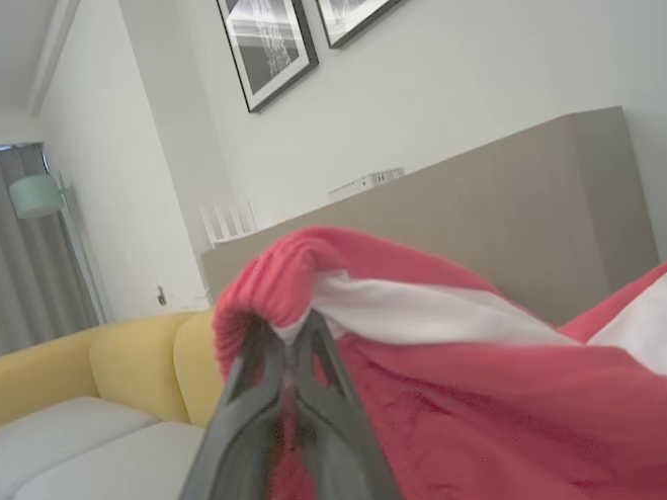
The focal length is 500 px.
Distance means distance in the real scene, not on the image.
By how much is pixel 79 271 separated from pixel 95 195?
0.978 meters

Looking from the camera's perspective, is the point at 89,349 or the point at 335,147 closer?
the point at 335,147

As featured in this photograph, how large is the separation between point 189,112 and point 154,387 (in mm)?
1193

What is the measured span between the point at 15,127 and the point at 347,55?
122.18 inches

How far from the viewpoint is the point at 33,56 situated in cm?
299.9

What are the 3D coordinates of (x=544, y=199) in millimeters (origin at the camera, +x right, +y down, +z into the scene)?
(380, -90, 942)

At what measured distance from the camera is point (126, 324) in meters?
2.311

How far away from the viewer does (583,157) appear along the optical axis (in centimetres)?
90.2

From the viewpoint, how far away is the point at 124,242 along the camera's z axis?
270.5cm

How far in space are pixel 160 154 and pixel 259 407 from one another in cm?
220.4

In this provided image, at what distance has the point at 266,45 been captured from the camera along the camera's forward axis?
1.818 m

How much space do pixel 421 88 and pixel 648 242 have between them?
27.46 inches

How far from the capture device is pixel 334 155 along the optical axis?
171.9 cm

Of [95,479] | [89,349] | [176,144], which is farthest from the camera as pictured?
[89,349]

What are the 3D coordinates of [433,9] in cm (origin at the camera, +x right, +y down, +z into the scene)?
(25.6, -62.1, 133.8)

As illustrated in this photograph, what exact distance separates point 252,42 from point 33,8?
1.582 m

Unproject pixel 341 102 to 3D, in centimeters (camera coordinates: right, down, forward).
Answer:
(2.3, -47.7, 164.7)

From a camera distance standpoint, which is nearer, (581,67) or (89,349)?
(581,67)

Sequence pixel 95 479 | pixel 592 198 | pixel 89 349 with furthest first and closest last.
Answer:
pixel 89 349, pixel 95 479, pixel 592 198

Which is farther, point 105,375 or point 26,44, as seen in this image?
point 26,44

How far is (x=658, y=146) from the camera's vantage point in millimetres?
1028

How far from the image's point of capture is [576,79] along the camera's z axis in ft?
3.673

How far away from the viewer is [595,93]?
1098mm
